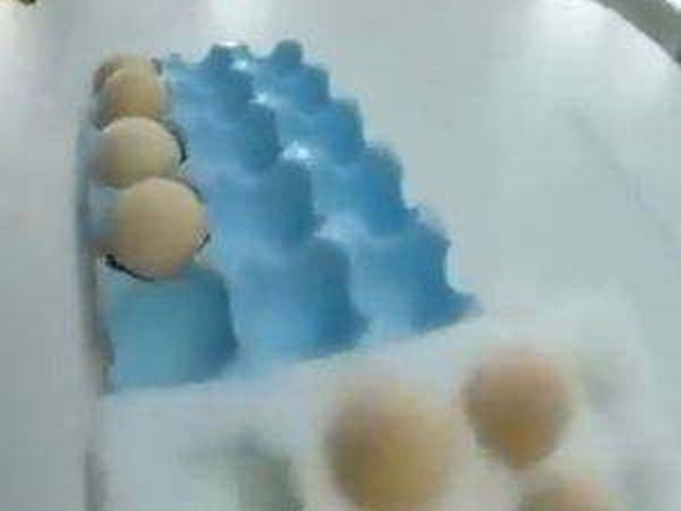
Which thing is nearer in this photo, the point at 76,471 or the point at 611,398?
the point at 76,471

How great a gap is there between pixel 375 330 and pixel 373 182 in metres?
0.089

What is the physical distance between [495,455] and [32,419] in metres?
0.177

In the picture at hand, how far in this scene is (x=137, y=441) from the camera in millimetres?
130

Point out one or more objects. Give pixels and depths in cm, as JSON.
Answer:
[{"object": "white tray", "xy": [232, 457], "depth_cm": 13.3}, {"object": "blue egg tray", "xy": [300, 230], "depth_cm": 20.2}]

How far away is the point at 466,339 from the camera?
17.5 cm

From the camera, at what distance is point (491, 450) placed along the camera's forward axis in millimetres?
145

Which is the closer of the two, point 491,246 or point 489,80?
point 491,246

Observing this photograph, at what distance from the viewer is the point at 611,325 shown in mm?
200

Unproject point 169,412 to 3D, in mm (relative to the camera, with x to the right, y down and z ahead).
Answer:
(-53, 49, 138)

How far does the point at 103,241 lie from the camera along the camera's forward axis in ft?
0.557

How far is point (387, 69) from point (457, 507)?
0.333m

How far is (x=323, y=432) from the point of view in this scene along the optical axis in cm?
14.2

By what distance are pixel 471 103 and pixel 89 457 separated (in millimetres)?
352

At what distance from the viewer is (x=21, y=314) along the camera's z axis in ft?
0.600

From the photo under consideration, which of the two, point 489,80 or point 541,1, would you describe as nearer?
point 489,80

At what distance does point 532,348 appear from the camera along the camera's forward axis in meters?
0.172

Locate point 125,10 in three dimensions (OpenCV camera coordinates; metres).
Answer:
(-0.205, -0.273, 0.426)
